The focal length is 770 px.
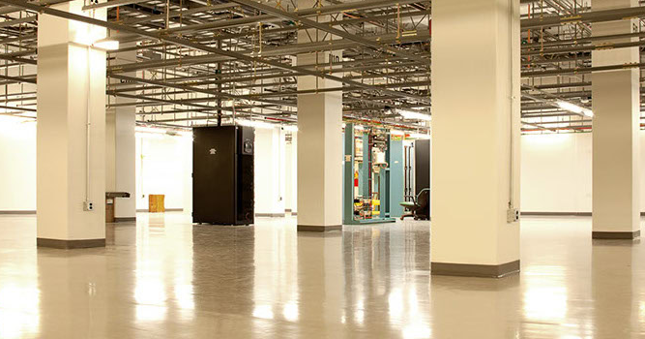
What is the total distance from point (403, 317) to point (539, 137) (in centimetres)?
2866

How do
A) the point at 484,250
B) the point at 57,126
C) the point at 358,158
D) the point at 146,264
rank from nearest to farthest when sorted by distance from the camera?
the point at 484,250 → the point at 146,264 → the point at 57,126 → the point at 358,158

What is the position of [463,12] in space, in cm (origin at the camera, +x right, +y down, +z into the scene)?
(172, -191, 920)

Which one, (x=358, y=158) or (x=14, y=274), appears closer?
(x=14, y=274)

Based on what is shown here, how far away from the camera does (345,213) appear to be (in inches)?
915

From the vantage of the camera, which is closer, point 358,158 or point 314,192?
point 314,192

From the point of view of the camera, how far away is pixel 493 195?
893 cm

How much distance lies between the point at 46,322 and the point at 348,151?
17.3 m

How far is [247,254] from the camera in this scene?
12777mm

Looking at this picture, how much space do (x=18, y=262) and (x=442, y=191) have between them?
6164 mm

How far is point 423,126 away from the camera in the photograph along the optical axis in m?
33.1

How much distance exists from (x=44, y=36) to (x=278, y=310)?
9.57 m

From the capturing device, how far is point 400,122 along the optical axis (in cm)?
3185

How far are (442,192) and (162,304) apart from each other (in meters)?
3.83

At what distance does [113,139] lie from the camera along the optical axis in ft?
79.3

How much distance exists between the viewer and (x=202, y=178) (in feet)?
75.6

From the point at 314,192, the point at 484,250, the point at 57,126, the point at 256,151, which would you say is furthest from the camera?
the point at 256,151

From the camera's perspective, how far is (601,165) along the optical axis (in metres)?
15.7

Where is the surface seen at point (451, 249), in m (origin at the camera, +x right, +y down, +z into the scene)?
(1.56, 0.97, 9.23)

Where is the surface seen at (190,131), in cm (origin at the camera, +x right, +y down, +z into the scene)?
(-634, -184, 3702)

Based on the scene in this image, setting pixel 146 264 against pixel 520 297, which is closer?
pixel 520 297

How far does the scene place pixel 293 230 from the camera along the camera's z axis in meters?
20.7

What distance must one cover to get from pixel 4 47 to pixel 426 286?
66.7ft
